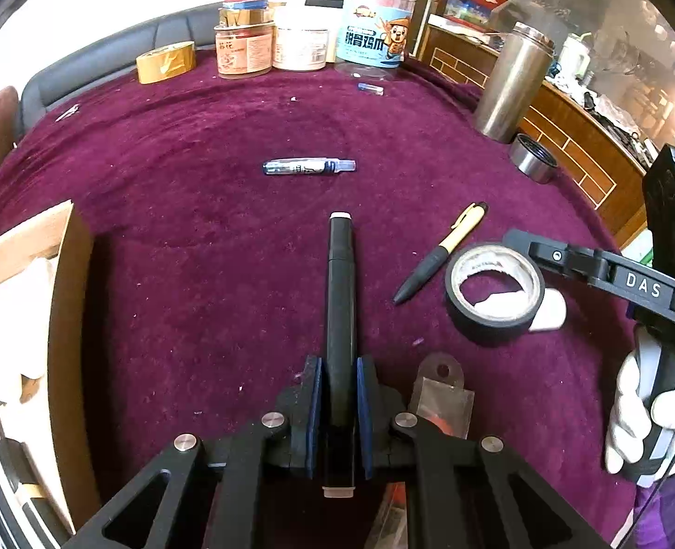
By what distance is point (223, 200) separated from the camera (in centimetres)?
18.2

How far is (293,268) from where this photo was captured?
160 millimetres

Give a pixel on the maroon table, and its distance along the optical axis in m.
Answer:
(195, 174), 0.194 m

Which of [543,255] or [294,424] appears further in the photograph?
[543,255]

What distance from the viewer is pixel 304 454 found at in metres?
0.06

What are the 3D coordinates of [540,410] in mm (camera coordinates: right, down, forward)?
(128, 82, 130)

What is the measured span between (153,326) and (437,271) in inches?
6.67

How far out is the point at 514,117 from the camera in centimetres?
29.1

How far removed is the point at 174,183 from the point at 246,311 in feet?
0.42

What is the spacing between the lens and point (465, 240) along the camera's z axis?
19.4 centimetres

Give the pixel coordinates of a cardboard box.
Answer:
(63, 314)

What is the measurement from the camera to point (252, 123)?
9.62 inches

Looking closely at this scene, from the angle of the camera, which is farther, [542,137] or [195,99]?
[542,137]

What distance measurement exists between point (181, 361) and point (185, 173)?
0.15 m

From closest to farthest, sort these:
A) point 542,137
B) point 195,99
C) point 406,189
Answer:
point 406,189
point 195,99
point 542,137

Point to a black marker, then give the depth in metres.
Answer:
(340,304), 0.139 metres

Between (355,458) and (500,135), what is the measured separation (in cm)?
40.4

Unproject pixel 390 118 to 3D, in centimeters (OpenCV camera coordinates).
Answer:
(5.9, -17.8, 28.7)

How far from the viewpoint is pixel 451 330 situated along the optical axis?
15.3 cm

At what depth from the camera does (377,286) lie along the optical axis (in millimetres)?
162
